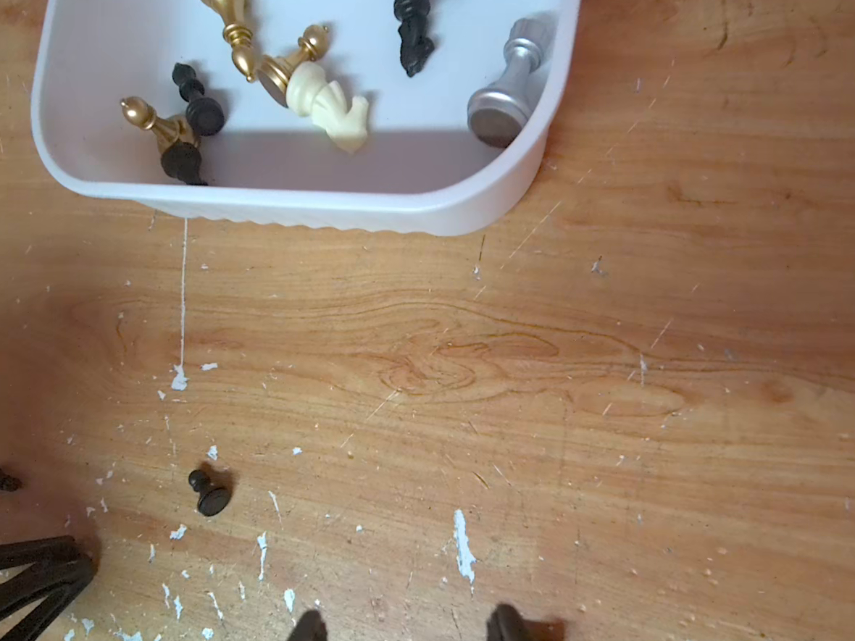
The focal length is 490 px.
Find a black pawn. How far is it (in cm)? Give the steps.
Pixel: (205, 116)
Edge pixels: (177, 63), (215, 133)
Span in the image = √((215 - 177)² + (133 - 63)²) = 80 px
True span ≈ 4.5 cm
Distance = focal length × true span / span in the image = 490 × 4.5 / 80 = 27.6 cm
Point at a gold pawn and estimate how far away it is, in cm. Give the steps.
Pixel: (273, 70)
Edge pixels: (267, 91), (316, 25)
Span in the image = √((316 - 267)² + (91 - 25)²) = 82 px
True span ≈ 4.2 cm
Distance = focal length × true span / span in the image = 490 × 4.2 / 82 = 25.1 cm
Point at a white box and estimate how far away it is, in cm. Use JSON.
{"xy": [128, 19], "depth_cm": 26.2}
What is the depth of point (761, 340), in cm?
18.9
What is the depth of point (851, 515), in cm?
17.5
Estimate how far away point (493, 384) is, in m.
0.219
